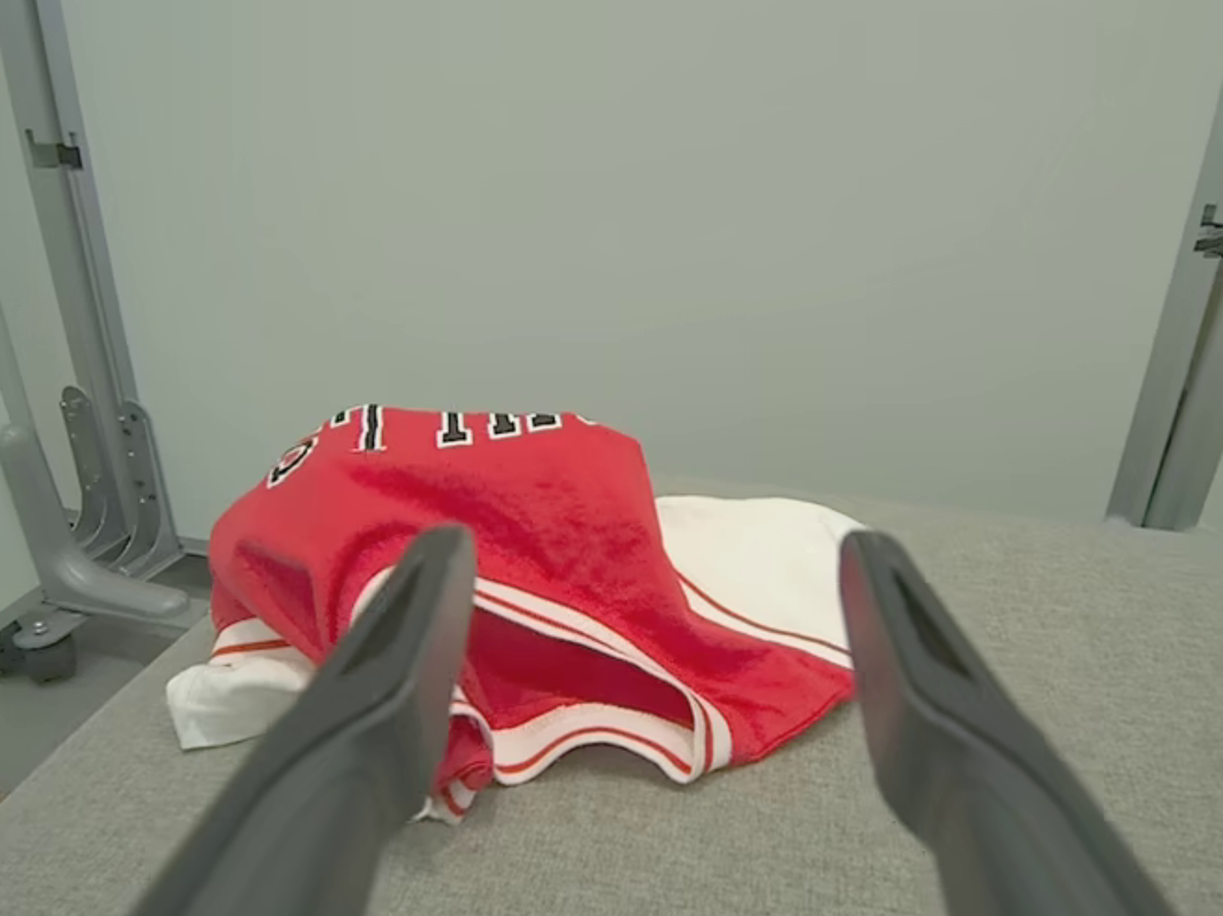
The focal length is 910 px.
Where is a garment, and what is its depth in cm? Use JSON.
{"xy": [656, 628], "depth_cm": 32.5}
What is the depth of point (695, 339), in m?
0.797
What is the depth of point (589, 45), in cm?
71.4
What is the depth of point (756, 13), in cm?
67.8
